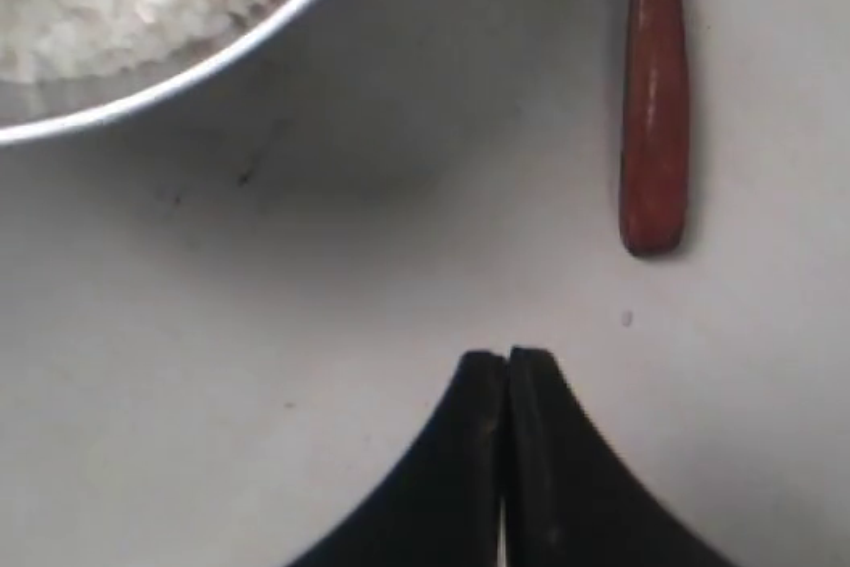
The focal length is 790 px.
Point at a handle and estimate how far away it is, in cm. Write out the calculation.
Location: (656, 115)
Endpoints: (629, 48), (685, 50)
Span in pixels = √((685 − 629)² + (50 − 48)²) = 56 px
Physical span ≈ 1.3 cm
Depth = focal length × physical span ÷ span in pixels = 790 × 1.3 ÷ 56 = 18.3 cm
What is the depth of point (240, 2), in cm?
13.3
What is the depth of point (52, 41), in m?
0.129
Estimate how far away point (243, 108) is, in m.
0.172
